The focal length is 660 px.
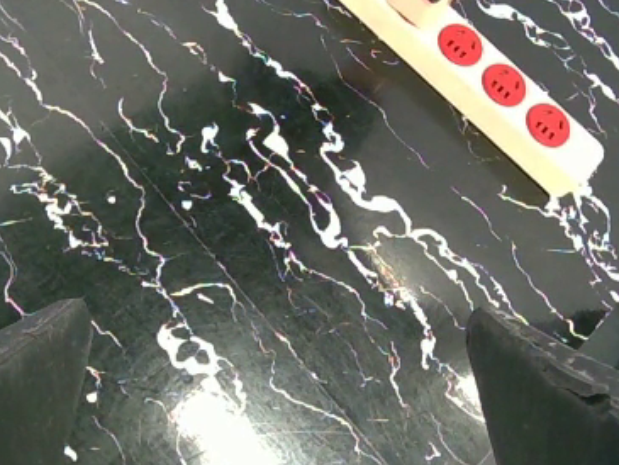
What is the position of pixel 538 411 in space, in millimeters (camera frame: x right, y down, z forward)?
(39, 30, 112)

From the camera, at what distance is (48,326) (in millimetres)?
123

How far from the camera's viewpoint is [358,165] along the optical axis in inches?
19.02

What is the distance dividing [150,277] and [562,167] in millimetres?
306

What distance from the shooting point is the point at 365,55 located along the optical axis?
0.52m

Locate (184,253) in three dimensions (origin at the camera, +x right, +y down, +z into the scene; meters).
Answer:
(-0.082, 0.014, 0.428)

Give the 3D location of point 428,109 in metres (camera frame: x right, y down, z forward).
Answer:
(0.091, -0.095, 0.515)

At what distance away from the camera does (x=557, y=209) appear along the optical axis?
1.696 feet

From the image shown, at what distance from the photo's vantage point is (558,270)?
500 mm

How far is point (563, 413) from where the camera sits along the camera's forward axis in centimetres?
10.3

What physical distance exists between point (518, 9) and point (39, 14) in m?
0.39

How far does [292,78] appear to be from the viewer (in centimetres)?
49.2

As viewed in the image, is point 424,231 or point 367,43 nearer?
point 424,231

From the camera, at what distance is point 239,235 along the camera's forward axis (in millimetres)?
442

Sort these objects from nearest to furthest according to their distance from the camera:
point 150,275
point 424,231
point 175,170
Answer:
1. point 150,275
2. point 175,170
3. point 424,231

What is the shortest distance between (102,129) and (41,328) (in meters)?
0.34

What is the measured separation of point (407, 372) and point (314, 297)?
8.0 centimetres

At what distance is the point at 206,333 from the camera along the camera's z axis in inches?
16.32

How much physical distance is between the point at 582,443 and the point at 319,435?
332mm

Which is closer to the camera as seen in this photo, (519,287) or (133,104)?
(133,104)

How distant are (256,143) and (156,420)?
19.8cm

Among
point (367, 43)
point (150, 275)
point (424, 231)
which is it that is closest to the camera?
point (150, 275)
